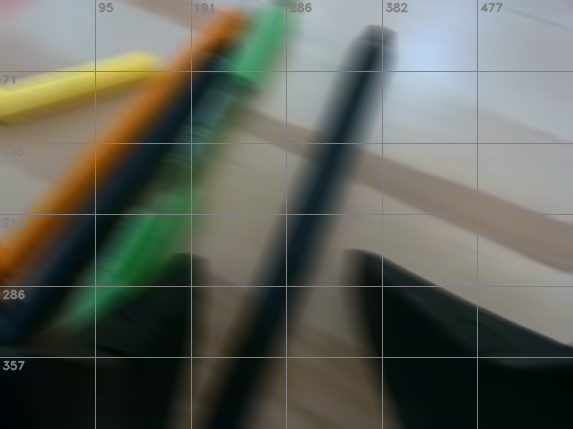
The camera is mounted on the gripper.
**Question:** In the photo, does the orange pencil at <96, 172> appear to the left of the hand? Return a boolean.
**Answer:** True

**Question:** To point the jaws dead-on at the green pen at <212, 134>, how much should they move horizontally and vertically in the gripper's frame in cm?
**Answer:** Left: 1.9 centimeters, up: 3.2 centimeters

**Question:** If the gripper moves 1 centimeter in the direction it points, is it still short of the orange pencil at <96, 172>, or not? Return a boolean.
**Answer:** True

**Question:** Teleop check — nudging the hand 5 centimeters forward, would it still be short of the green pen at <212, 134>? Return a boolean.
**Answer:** False

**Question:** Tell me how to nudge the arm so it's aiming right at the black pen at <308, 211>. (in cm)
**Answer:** Right: 0.8 centimeters, up: 1.5 centimeters

